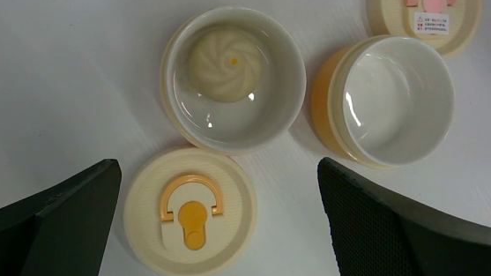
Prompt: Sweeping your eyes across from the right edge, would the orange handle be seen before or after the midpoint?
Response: after

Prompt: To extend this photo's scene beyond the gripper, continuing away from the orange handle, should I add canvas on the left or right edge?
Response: right

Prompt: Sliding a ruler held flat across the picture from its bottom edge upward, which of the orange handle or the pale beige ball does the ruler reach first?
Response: the orange handle

